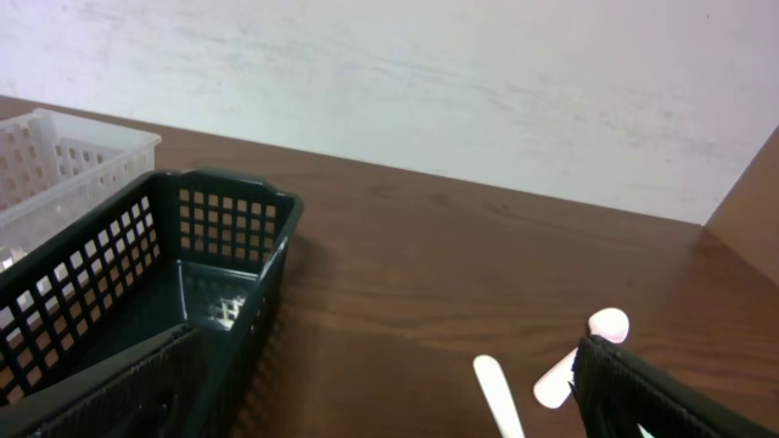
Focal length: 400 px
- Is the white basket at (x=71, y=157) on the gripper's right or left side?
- Left.
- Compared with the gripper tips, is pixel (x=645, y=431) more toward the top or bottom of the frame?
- Bottom.
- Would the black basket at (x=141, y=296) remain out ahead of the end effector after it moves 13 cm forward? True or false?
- True.
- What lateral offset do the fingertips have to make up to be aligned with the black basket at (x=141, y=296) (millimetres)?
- Left: 191 mm.
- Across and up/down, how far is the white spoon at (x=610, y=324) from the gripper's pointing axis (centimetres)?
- Right: 21.3 cm / down: 17.8 cm.
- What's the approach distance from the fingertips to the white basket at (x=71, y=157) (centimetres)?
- 28.2 cm.
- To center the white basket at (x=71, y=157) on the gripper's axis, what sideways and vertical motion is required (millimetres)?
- Left: 296 mm / down: 30 mm.
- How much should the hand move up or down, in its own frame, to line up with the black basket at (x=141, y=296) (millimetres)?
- Down: 111 mm.
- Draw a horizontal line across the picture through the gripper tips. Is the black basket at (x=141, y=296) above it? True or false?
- True.
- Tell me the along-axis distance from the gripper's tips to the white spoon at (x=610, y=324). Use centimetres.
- 22.9 cm.
